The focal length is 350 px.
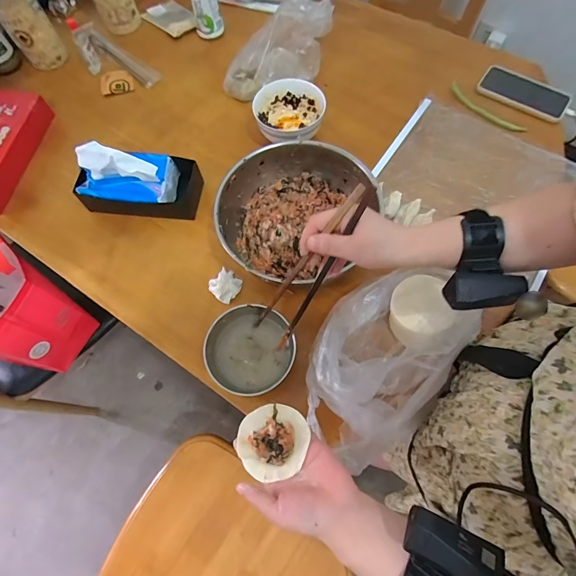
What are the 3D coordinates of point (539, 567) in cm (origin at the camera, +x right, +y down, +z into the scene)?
(25.4, 28.3, 35.6)

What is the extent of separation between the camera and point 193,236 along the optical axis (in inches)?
23.17

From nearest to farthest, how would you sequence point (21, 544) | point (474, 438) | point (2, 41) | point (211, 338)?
point (474, 438) < point (211, 338) < point (2, 41) < point (21, 544)

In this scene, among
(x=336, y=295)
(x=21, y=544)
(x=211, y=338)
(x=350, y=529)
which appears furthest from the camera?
(x=21, y=544)

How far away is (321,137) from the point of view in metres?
0.664

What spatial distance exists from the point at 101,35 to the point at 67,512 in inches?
52.82

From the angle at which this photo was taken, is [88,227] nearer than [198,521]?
Yes

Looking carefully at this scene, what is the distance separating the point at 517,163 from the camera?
631 mm

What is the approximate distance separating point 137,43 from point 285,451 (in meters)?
0.861

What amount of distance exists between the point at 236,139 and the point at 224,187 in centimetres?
18.8

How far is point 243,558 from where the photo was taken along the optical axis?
676 millimetres

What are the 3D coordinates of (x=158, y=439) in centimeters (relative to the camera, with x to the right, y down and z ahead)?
(-43.5, 51.1, 118.7)

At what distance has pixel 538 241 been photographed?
12.71 inches

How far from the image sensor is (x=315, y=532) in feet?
1.008

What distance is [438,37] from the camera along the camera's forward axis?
748 millimetres

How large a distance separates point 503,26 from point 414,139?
3.957ft

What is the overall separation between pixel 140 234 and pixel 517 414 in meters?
0.577

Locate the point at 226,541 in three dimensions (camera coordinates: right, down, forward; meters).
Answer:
(-0.120, 0.496, 0.690)

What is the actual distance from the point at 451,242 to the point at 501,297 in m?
0.069

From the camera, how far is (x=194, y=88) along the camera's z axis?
68.8 centimetres

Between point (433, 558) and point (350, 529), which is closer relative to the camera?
point (433, 558)

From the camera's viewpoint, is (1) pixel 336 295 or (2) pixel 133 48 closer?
(1) pixel 336 295

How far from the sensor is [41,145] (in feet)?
2.208
